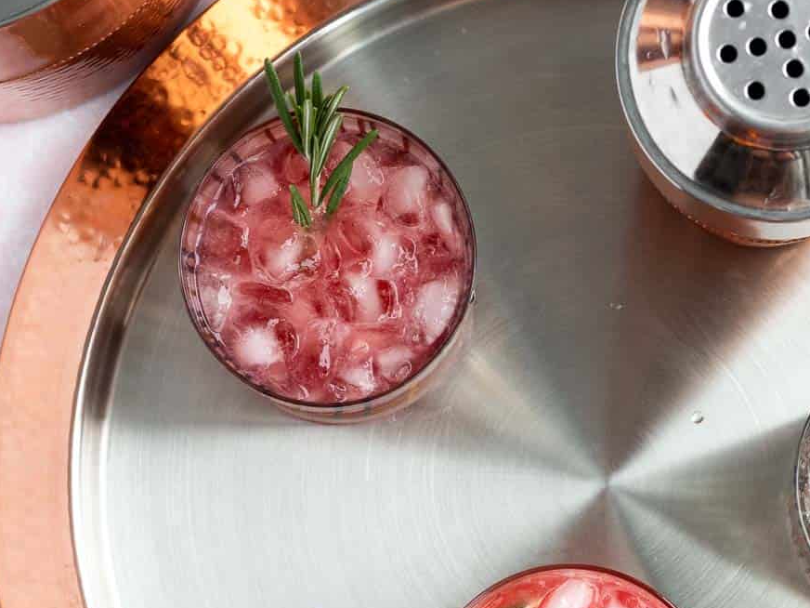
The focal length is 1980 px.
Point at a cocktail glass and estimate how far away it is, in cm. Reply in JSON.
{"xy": [331, 274], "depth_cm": 55.9}
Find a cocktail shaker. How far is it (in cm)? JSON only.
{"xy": [778, 68], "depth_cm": 53.1}
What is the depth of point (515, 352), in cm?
59.2
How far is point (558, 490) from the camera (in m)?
0.59
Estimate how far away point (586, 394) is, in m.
0.59
